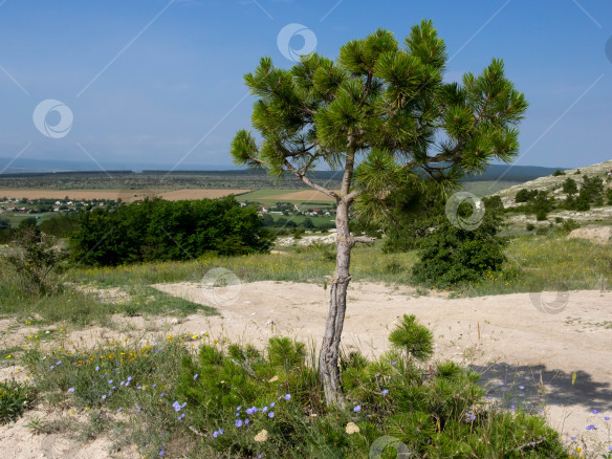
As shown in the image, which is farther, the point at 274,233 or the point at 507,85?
the point at 274,233

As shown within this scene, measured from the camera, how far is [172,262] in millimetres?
20126

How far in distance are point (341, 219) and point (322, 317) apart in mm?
5215

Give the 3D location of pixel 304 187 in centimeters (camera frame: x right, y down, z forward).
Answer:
(-2, -40, 457)

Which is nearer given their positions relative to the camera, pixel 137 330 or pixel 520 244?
pixel 137 330

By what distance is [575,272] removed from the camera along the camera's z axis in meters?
13.0

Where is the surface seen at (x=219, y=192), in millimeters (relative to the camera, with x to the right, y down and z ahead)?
(-6460, -2781, 35448)

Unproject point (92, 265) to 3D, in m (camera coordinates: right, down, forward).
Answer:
(-10.71, 1.81, 23.62)

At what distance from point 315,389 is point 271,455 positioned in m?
0.74

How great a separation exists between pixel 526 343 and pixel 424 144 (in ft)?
15.2

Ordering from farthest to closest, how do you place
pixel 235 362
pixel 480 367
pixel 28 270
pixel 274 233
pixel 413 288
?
1. pixel 274 233
2. pixel 413 288
3. pixel 28 270
4. pixel 480 367
5. pixel 235 362

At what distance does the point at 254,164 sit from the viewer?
448cm

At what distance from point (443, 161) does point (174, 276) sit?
10895mm

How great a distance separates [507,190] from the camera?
52.5 metres

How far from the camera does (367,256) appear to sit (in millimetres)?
20293

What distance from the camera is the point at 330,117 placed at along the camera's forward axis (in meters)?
3.56

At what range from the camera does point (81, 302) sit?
8.76 metres

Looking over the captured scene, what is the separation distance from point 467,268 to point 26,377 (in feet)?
33.3

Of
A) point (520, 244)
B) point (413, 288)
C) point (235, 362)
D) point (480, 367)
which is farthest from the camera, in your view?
point (520, 244)

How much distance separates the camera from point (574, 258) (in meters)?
15.5

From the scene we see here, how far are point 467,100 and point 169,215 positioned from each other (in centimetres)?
2183

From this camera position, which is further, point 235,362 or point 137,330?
point 137,330

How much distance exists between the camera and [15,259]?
9.51 m
